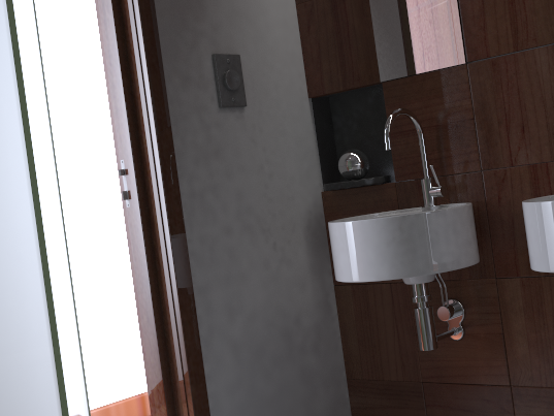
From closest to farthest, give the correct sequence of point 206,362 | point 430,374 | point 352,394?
point 206,362 → point 430,374 → point 352,394

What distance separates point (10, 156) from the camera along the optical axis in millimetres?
1438

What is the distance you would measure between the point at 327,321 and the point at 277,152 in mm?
590

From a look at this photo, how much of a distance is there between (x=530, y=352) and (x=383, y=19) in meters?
1.10

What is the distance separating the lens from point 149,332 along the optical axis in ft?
8.73

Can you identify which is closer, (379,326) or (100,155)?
(379,326)

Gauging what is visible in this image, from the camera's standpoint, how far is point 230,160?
110 inches

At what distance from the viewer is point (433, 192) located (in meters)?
2.69

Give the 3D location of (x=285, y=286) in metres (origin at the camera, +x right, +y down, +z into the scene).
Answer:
(0.03, 0.25, 2.92)

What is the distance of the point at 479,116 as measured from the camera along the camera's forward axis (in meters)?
2.62

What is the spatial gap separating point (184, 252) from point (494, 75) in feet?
3.35

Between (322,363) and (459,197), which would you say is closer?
(459,197)

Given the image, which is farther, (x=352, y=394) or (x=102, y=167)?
(x=102, y=167)

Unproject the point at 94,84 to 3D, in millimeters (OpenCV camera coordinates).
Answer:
(-860, -587, 4386)

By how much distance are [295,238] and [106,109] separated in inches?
70.5

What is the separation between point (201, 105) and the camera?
2.73 metres

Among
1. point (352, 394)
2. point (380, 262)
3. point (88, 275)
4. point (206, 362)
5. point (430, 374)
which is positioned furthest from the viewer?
point (88, 275)

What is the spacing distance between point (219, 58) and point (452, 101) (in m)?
0.72

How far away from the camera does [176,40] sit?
2.68 m

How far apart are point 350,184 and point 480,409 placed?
790 mm

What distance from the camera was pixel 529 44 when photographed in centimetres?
249

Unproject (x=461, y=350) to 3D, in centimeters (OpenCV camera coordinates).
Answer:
(56, 43, 275)

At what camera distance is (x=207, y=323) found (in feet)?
8.78
